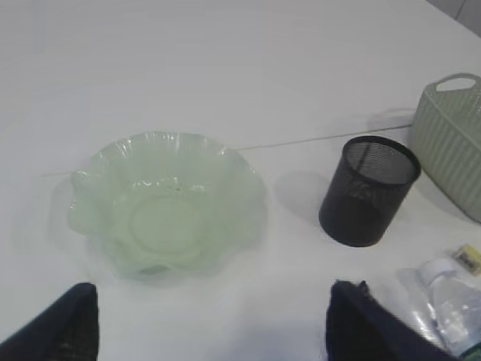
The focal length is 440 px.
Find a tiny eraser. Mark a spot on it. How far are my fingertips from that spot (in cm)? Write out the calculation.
Where the fingertips would meet: at (213, 313), depth ≈ 12.0 cm
Tiny eraser: at (471, 258), depth ≈ 50.1 cm
Forward = object depth - fingertip depth = 50.1 - 12.0 = 38.1 cm
Right of the fingertips ≈ 29.8 cm
Down from the fingertips ≈ 3.7 cm
Distance = √(forward² + right² + down²) = √(38.1² + 29.8² + 3.7²) = 48.5 cm
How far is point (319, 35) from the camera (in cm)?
90.6
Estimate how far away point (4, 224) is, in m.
0.508
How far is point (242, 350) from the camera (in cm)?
42.2
